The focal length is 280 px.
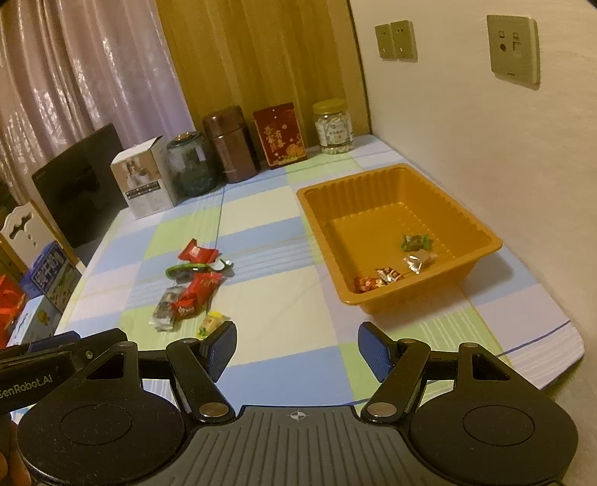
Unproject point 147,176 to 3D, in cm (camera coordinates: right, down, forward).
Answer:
(-39.0, -17.8, 66.1)

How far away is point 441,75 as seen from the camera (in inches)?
15.52

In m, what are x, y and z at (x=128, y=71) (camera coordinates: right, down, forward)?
(-0.961, -0.995, 1.208)

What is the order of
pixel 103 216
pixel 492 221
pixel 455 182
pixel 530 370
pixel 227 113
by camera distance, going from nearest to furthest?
pixel 530 370, pixel 492 221, pixel 455 182, pixel 227 113, pixel 103 216

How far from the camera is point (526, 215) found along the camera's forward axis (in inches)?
11.95

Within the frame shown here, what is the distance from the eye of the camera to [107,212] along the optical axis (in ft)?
2.89

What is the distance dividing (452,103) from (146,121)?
1.59m

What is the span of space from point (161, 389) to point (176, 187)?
59.7 centimetres

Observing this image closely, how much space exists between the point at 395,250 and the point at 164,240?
0.49 metres

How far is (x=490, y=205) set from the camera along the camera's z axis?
1.258 feet

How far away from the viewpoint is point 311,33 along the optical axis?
63.4 cm

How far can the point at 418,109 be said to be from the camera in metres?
0.52

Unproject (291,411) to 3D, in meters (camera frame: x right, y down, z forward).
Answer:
(-0.001, 0.037, 0.056)

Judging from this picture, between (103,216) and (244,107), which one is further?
(103,216)

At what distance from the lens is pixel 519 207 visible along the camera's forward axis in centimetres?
31.3

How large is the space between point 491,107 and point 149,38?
1.65 meters

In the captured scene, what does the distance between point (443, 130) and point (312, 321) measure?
16.29 inches

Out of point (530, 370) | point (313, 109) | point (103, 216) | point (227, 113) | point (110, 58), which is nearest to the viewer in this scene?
point (530, 370)

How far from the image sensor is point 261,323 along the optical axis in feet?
1.19

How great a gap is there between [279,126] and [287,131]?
2.6 centimetres

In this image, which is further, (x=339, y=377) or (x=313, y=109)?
(x=313, y=109)

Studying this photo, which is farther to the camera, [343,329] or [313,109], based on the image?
[313,109]

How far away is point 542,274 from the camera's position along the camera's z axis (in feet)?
0.94
